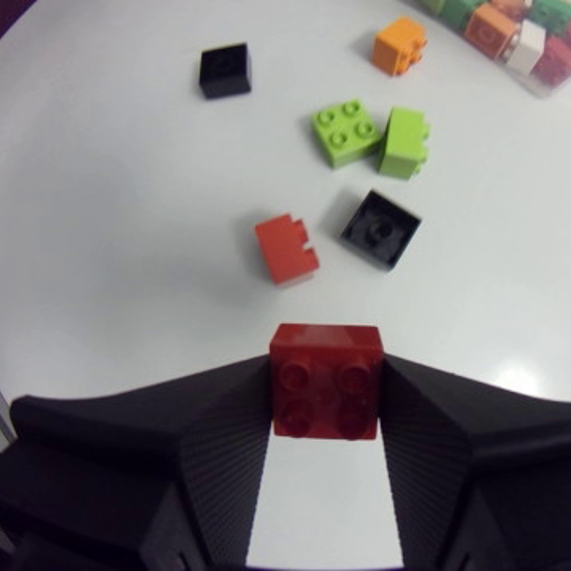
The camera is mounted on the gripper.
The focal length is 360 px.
If this photo were flipped upside down, would the orange brick @ x=398, y=46 appear below the green brick @ x=349, y=135?
yes

To blur out the orange brick @ x=398, y=46 for privacy, which half of the image should I blur, left or right?
right

If y coordinates were measured upward from the bottom edge of the photo, which of the green brick @ x=349, y=135 or the orange brick @ x=398, y=46 would have the larger y?
the orange brick

